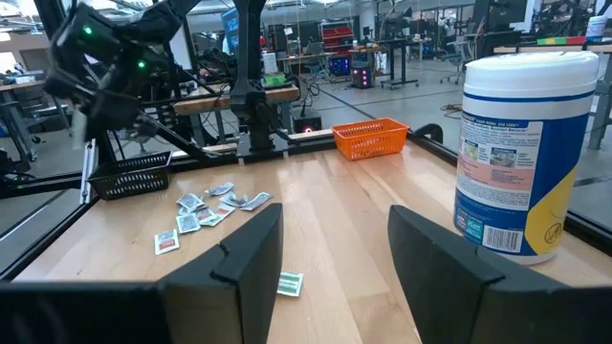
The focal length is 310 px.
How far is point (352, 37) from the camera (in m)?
4.53
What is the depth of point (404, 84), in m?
4.72
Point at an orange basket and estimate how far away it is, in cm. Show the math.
Location: (368, 139)
Edges: (337, 144), (407, 133)
Size in the image = sqrt((407 - 337)^2 + (144 - 133)^2) = 71 px
Physical size ≈ 15.7 cm
Depth = focal length * physical size / size in the image = 310 * 15.7 / 71 = 68.5 cm
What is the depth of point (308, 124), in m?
2.53
